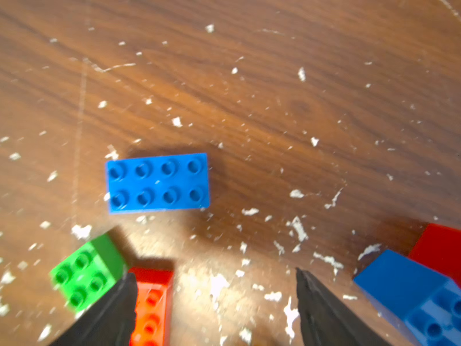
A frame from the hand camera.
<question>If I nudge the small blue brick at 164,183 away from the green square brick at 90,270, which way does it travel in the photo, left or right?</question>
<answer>right</answer>
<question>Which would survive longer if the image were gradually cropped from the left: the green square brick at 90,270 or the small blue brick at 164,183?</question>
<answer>the small blue brick</answer>
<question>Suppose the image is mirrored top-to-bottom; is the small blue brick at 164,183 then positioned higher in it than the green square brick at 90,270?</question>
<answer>no</answer>
